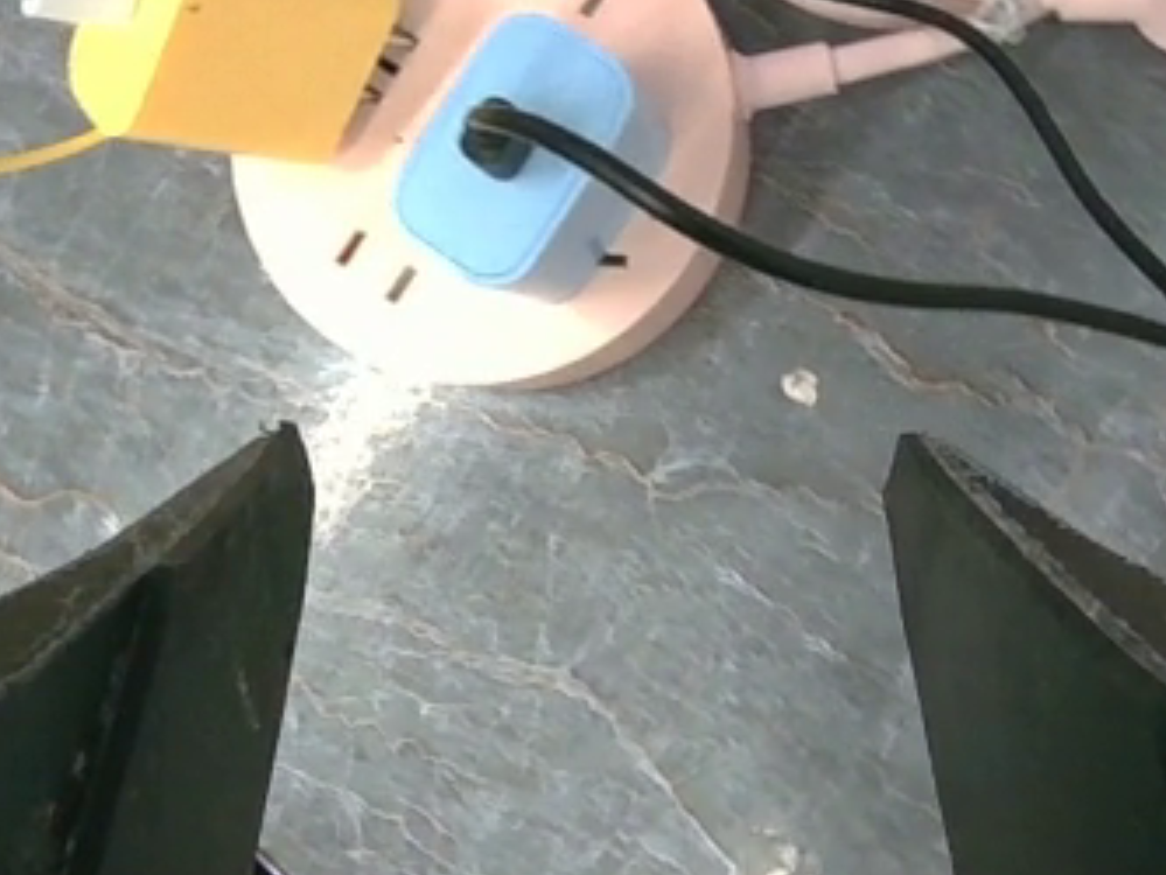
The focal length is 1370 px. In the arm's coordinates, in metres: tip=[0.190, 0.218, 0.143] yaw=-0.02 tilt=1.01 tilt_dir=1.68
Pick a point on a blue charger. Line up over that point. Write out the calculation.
Blue charger: pixel (533, 232)
Going straight down, the gripper lands at: (735, 464)
Gap right in the image ≈ -0.022 m
Gap up in the image ≈ 0.037 m
Image right, in the arm's axes = (cos(yaw), sin(yaw)) = (cos(-0.02), sin(-0.02)) = (1.000, -0.020)
Image up, in the arm's axes = (-sin(yaw), cos(yaw)) = (0.020, 1.000)
Move = gap right × image right + gap up × image up = -0.022 × (1.000, -0.020) + 0.037 × (0.020, 1.000) = (-0.021, 0.037) m
Goal = tip + move = (0.190, 0.218) + (-0.021, 0.037) = (0.169, 0.255) m
Length of the move = √((-0.021)² + 0.037²) = 0.043 m
Lined up before the move (within 0.02 m)? 0.043 ≥ 0.02, so no
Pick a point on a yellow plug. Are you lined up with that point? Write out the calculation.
Yellow plug: pixel (253, 40)
Going straight down, the gripper lands at: (735, 464)
Gap right in the image ≈ -0.071 m
Gap up in the image ≈ 0.072 m
Image right, in the arm's axes = (cos(yaw), sin(yaw)) = (cos(-0.02), sin(-0.02)) = (1.000, -0.020)
Image up, in the arm's axes = (-sin(yaw), cos(yaw)) = (0.020, 1.000)
Move = gap right × image right + gap up × image up = -0.071 × (1.000, -0.020) + 0.072 × (0.020, 1.000) = (-0.070, 0.073) m
Goal = tip + move = (0.190, 0.218) + (-0.070, 0.073) = (0.120, 0.291) m
Length of the move = √((-0.070)² + 0.073²) = 0.101 m
Lined up (within 0.02 m)? 0.101 ≥ 0.02, so no
